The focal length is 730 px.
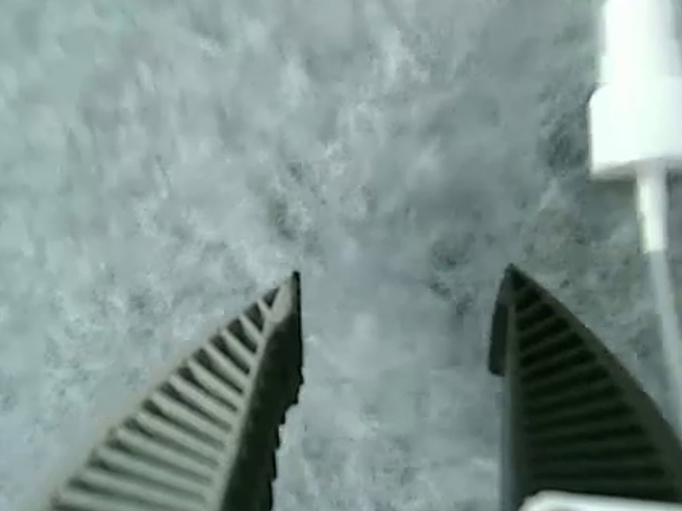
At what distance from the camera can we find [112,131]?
179mm

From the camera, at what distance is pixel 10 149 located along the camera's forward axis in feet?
0.614

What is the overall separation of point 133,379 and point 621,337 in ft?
0.363

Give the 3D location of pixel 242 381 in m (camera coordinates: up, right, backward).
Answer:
(-0.018, -0.014, -0.104)

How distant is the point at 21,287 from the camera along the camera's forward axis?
0.185 metres

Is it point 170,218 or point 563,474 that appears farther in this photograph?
point 170,218

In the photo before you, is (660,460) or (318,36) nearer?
(660,460)

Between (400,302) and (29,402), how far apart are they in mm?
95

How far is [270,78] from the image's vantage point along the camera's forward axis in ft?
0.555

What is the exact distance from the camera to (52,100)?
0.604 ft

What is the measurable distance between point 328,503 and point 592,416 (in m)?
0.084

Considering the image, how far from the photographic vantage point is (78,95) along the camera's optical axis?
182 millimetres

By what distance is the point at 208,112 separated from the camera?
0.173 metres

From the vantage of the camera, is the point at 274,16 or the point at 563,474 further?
the point at 274,16

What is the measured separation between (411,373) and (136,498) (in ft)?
0.273

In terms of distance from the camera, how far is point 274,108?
0.169 m

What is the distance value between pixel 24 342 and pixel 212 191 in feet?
0.198

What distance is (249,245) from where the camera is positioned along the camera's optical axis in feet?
0.556

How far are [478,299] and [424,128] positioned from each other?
3.9cm

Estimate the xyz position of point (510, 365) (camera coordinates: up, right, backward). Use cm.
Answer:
(-1.6, 2.5, -10.7)

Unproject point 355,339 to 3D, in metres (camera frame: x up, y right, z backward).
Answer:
(-0.019, 0.003, -0.162)
